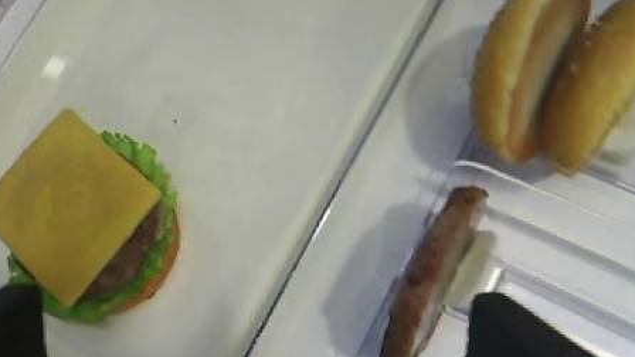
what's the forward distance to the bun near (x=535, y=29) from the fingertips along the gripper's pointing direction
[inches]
7.9 in
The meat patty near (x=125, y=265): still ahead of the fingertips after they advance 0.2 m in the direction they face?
Yep
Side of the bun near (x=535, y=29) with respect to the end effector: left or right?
Right
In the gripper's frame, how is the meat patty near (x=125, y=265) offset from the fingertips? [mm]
77 mm to the left; 119 mm down; 240 mm forward
